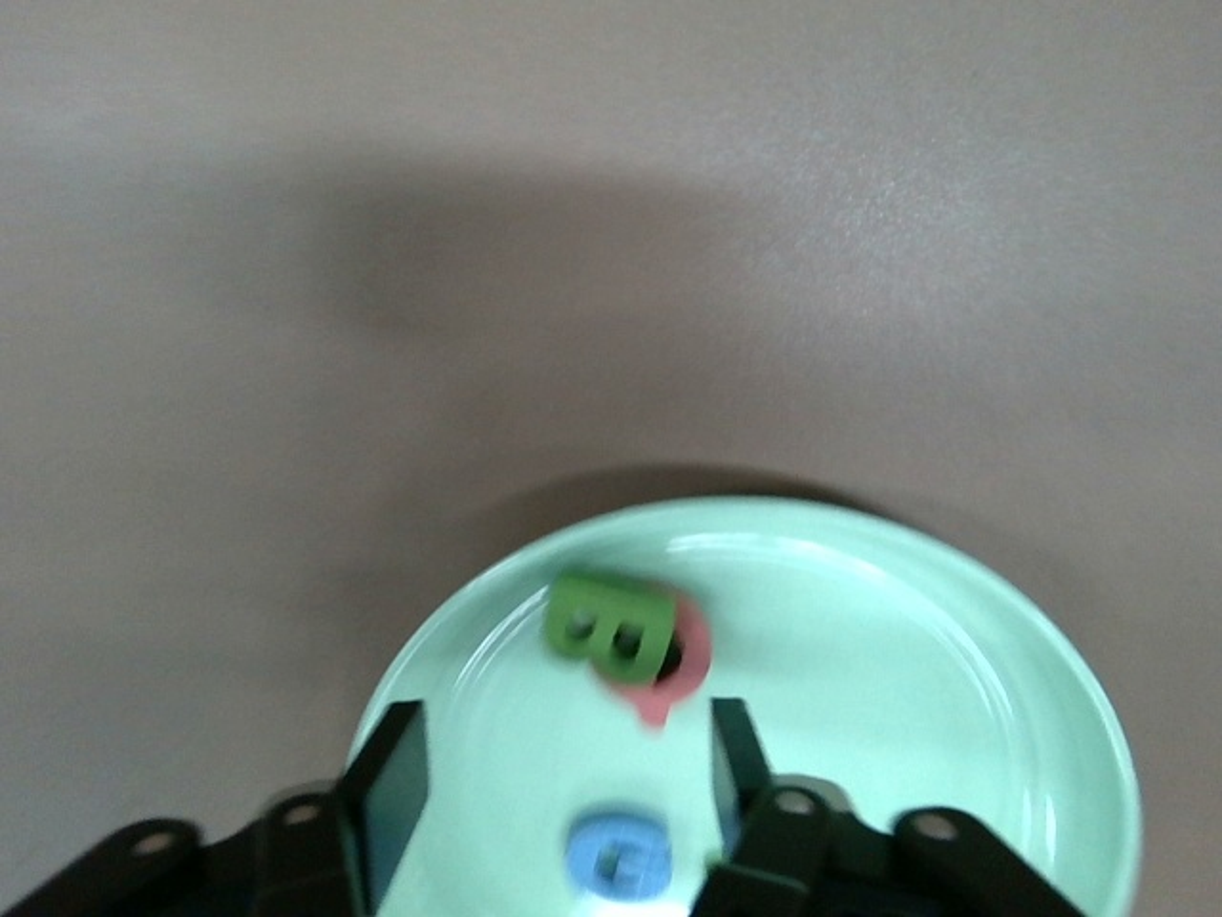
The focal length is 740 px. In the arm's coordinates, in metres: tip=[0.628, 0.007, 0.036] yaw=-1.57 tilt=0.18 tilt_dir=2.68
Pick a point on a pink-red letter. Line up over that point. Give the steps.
Pink-red letter: pixel (688, 660)
Going straight down, the gripper lands at: (586, 639)
Offset right in the picture ≈ 0.027 m
Offset up in the picture ≈ 0.000 m
Picture right, in the arm's axes = (cos(yaw), sin(yaw)) = (cos(-1.57), sin(-1.57)) = (0.001, -1.000)
Picture up, in the arm's axes = (-sin(yaw), cos(yaw)) = (1.000, 0.001)
Move = offset right × picture right + offset up × picture up = 0.027 × (0.001, -1.000) + 0.000 × (1.000, 0.001) = (0.000, -0.027) m
Goal = tip + move = (0.628, 0.007) + (0.000, -0.027) = (0.628, -0.020) m
Length of the move = √(0.000² + (-0.027)²) = 0.027 m
Lined up before the move (within 0.02 m)? 0.027 ≥ 0.02, so no
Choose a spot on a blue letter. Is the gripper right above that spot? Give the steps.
Blue letter: pixel (619, 853)
Going straight down, the gripper lands at: (586, 639)
Offset right in the picture ≈ 0.009 m
Offset up in the picture ≈ -0.066 m
Picture right, in the arm's axes = (cos(yaw), sin(yaw)) = (cos(-1.57), sin(-1.57)) = (0.001, -1.000)
Picture up, in the arm's axes = (-sin(yaw), cos(yaw)) = (1.000, 0.001)
Move = offset right × picture right + offset up × picture up = 0.009 × (0.001, -1.000) + (-0.066) × (1.000, 0.001) = (-0.066, -0.009) m
Goal = tip + move = (0.628, 0.007) + (-0.066, -0.009) = (0.562, -0.002) m
Length of the move = √((-0.066)² + (-0.009)²) = 0.067 m
Lined up (within 0.02 m)? 0.067 ≥ 0.02, so no
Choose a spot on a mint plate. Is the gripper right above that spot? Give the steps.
Mint plate: pixel (917, 671)
Going straight down, the gripper lands at: (586, 639)
Offset right in the picture ≈ 0.088 m
Offset up in the picture ≈ -0.005 m
Picture right, in the arm's axes = (cos(yaw), sin(yaw)) = (cos(-1.57), sin(-1.57)) = (0.001, -1.000)
Picture up, in the arm's axes = (-sin(yaw), cos(yaw)) = (1.000, 0.001)
Move = offset right × picture right + offset up × picture up = 0.088 × (0.001, -1.000) + (-0.005) × (1.000, 0.001) = (-0.005, -0.088) m
Goal = tip + move = (0.628, 0.007) + (-0.005, -0.088) = (0.623, -0.081) m
Length of the move = √((-0.005)² + (-0.088)²) = 0.088 m
Lined up (within 0.02 m)? 0.088 ≥ 0.02, so no
